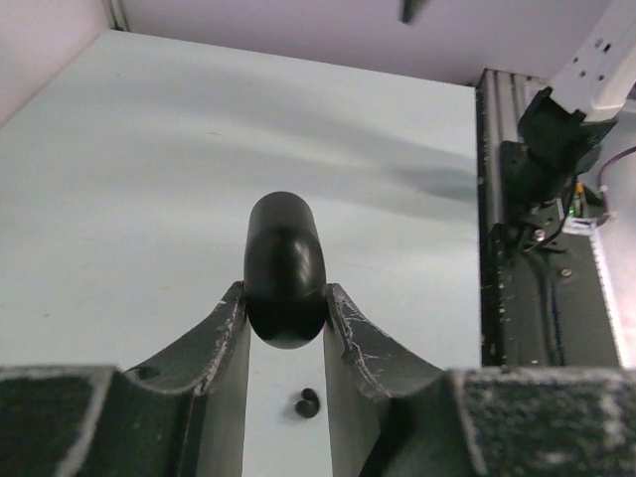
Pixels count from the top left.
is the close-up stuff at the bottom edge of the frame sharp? No, the dark gripper parts along the bottom edge look soft and grainy.
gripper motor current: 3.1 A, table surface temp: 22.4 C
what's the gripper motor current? The gripper motor current is 3.1 A.
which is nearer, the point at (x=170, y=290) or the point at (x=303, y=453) the point at (x=303, y=453)
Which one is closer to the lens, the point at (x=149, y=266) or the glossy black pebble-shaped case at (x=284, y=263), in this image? the glossy black pebble-shaped case at (x=284, y=263)
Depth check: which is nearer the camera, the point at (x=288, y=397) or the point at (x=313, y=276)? the point at (x=313, y=276)
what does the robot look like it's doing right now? It's holding a glossy black rounded object between its gripper fingers above a white table.
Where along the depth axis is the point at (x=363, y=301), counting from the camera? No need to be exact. about 48 cm
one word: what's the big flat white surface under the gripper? Table
